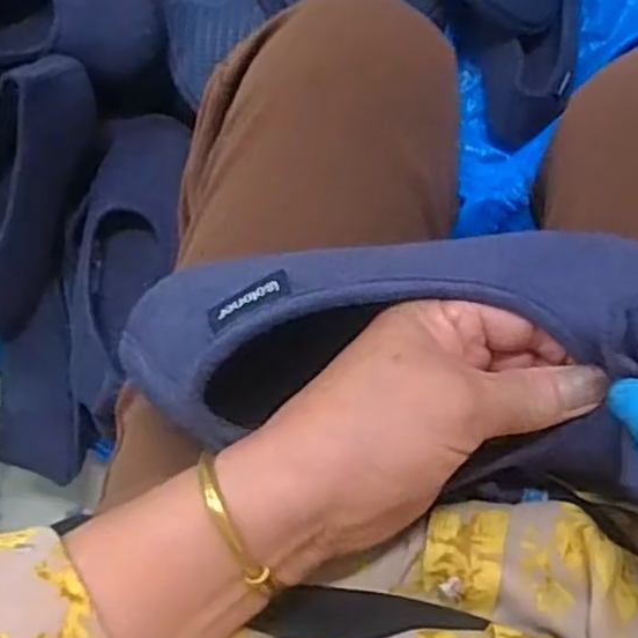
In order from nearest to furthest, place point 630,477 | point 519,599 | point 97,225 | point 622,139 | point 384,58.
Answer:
point 630,477 < point 519,599 < point 622,139 < point 384,58 < point 97,225

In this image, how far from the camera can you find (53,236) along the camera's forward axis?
2.463ft

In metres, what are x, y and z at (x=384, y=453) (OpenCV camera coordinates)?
(0.021, 0.042, 0.252)

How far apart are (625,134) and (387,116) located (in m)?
0.106

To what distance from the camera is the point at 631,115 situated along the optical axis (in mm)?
324

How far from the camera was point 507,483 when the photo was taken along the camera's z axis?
0.322 meters

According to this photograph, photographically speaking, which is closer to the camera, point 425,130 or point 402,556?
point 402,556

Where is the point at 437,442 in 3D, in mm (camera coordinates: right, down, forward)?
(38, 39, 252)

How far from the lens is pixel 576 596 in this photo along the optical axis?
28.3 centimetres

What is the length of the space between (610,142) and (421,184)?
0.086 metres

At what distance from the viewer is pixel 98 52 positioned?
69.7cm

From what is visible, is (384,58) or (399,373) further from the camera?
(384,58)

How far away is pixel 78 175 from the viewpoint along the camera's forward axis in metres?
0.746

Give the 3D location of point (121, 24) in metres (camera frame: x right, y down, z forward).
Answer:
(-0.165, -0.250, 0.696)

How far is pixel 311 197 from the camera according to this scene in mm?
364

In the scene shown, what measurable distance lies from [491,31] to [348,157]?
0.455 metres

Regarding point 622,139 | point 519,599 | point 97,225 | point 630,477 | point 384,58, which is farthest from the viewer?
point 97,225

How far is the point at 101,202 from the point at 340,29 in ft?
1.382

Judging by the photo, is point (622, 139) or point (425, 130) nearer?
point (622, 139)

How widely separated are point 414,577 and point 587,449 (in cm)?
8.0

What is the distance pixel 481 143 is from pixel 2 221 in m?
0.442

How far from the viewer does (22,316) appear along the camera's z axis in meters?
0.767

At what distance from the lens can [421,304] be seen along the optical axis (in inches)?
11.07
